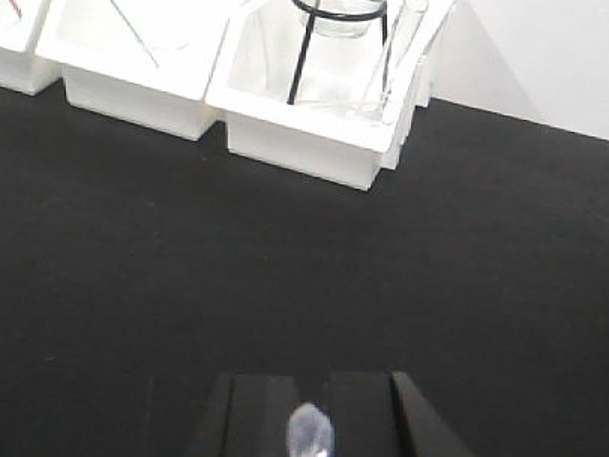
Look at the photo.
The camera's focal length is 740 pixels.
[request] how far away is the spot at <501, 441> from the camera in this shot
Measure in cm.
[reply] about 41.9 cm
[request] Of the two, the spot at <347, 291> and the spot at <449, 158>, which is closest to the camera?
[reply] the spot at <347, 291>
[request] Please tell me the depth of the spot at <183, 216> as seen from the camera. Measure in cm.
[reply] about 55.7 cm
